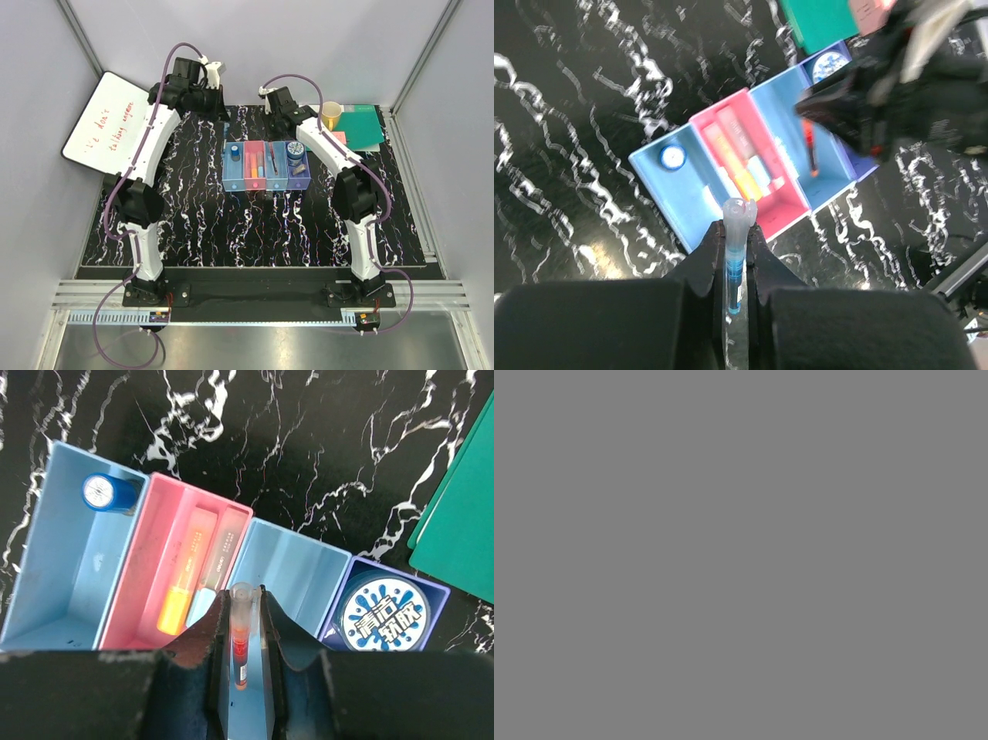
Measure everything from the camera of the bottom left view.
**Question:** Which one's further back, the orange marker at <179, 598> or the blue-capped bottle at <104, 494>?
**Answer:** the orange marker

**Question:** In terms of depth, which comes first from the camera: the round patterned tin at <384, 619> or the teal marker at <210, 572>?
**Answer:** the round patterned tin

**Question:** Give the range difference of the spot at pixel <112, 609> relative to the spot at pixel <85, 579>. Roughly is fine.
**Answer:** about -3 in

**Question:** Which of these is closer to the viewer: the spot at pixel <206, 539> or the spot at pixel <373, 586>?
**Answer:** the spot at pixel <373, 586>

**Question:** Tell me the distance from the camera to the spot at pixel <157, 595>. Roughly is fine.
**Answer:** about 11 in

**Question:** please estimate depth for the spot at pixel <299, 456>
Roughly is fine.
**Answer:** about 11 in

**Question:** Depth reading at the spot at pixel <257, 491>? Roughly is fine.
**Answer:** about 11 in

